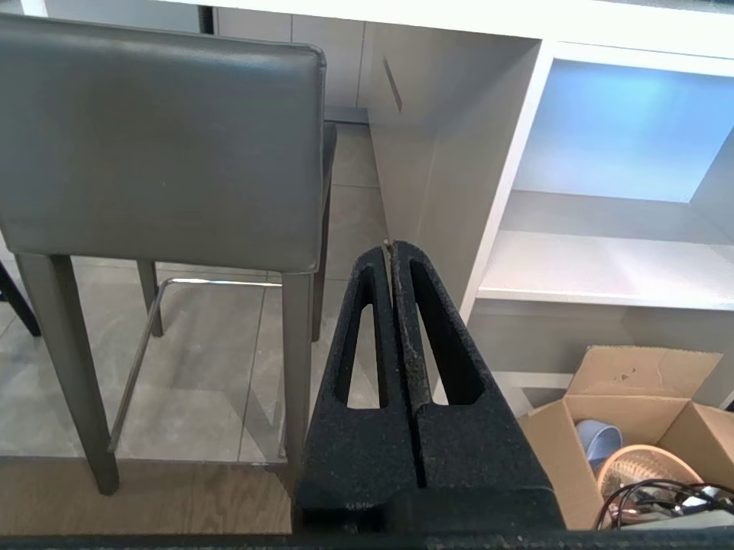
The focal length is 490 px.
How far back from the lens is the spot at pixel (249, 364)? Roughly is fine. Tell me briefly. -> Looks like 1202 millimetres.
How far back from the lens is the grey stool at (143, 144)? Roughly is fine. Tell me briefly. -> Looks like 519 millimetres.
How far back from the lens is the spot at pixel (39, 517)? Roughly is fine. Tell me briefly. -> Looks like 861 millimetres.
How far back from the lens is the spot at pixel (547, 177)? Roughly is fine. Tell me briefly. -> Looks like 1038 millimetres.
How far back from the lens is the spot at pixel (541, 266)? Roughly is fine. Tell me briefly. -> Looks like 823 millimetres.
How far back from the lens is the spot at pixel (378, 113)? Roughly is fine. Tell me briefly. -> Looks like 2033 millimetres.
